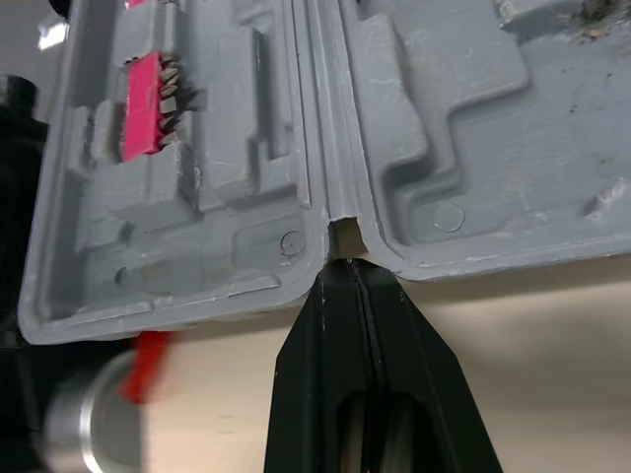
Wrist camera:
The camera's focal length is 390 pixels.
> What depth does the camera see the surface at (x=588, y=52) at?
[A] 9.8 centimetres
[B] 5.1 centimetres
[A] 9.8 centimetres
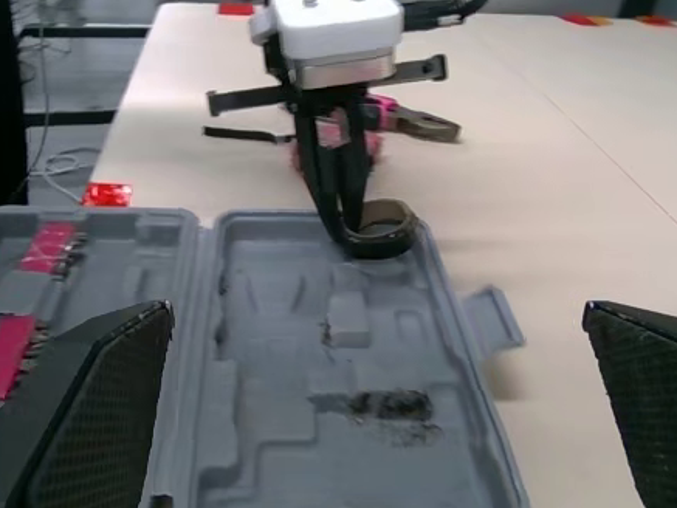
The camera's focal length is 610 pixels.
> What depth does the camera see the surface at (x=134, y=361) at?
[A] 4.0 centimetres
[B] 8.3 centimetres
[B] 8.3 centimetres
